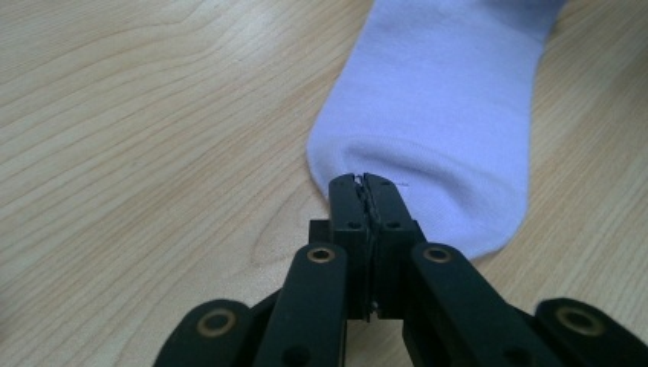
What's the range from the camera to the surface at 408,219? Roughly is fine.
Close to 8cm.
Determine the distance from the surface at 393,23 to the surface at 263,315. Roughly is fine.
Looks like 14cm.
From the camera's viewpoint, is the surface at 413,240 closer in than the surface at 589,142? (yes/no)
Yes.
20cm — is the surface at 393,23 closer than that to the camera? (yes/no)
Yes.
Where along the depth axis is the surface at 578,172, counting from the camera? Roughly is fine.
Approximately 13cm.
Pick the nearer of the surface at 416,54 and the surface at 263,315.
The surface at 263,315, I think.
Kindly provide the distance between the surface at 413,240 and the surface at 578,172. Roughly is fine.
About 10cm apart.
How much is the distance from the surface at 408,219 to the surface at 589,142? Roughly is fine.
Estimated: 11cm.
